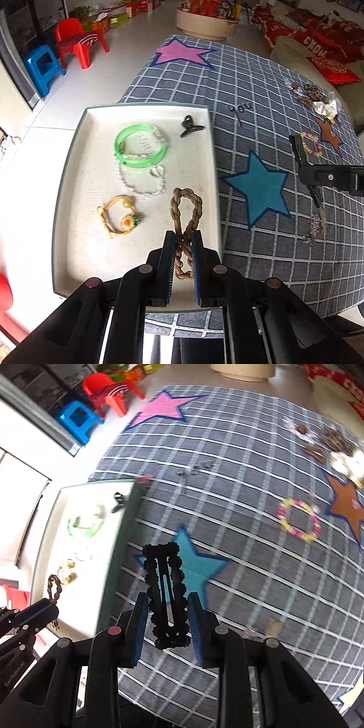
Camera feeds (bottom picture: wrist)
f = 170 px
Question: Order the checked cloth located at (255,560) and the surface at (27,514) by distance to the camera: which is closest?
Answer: Looks like the checked cloth located at (255,560).

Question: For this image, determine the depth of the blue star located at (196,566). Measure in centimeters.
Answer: About 23.1 cm from the camera.

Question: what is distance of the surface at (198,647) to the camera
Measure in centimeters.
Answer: Close to 7.3 cm.

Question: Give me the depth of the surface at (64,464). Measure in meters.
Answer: It's about 1.180 m away.

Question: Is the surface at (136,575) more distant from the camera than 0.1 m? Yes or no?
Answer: yes

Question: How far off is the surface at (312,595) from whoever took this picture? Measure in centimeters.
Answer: Depth: 18.3 cm.

